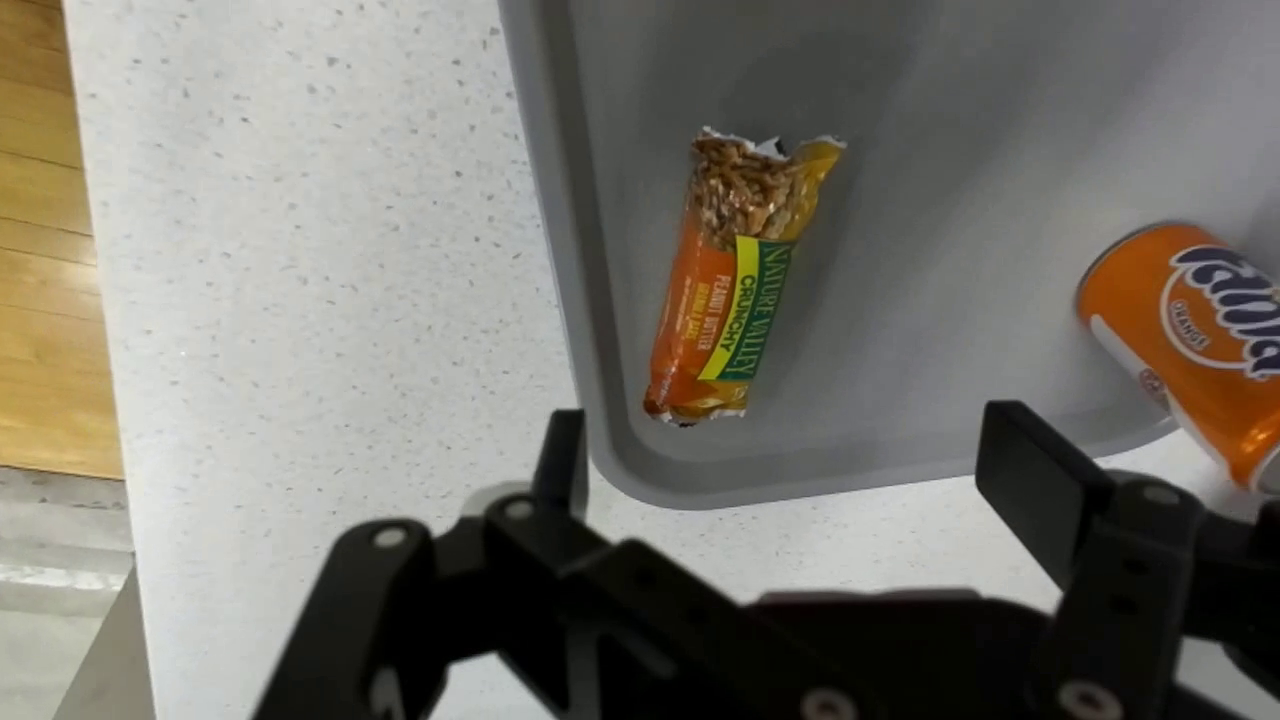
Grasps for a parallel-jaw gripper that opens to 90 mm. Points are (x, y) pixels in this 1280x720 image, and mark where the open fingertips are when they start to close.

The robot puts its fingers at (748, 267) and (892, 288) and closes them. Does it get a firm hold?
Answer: No

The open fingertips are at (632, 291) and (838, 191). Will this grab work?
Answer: Yes

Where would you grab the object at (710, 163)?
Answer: [[642, 271], [794, 284]]

